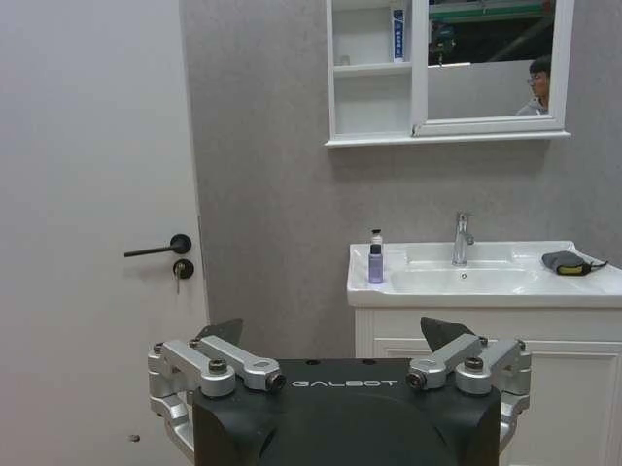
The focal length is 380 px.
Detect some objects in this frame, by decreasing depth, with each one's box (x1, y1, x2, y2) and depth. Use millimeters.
silver faucet: [452, 212, 474, 266], 1354 mm
white sink: [347, 242, 622, 308], 1321 mm
gray cloth pouch: [541, 251, 608, 277], 1215 mm
purple bottle: [368, 244, 384, 284], 1185 mm
white door: [0, 0, 207, 466], 968 mm
black door handle: [123, 234, 191, 257], 948 mm

